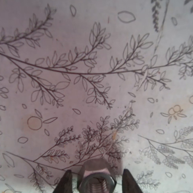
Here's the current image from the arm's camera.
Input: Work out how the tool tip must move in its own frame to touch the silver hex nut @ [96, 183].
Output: 0.0 cm right, then 0.6 cm down, then 0.0 cm forward.
